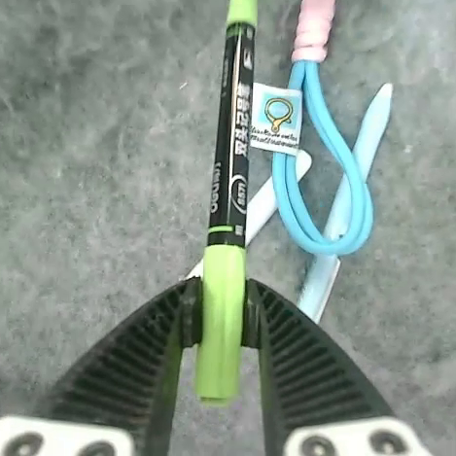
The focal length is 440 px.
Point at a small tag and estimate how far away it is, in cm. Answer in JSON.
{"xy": [277, 130], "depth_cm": 19.3}
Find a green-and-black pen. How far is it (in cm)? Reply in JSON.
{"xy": [231, 173], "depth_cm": 13.7}
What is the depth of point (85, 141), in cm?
19.6
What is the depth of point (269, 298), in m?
0.12
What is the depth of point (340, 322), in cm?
22.8
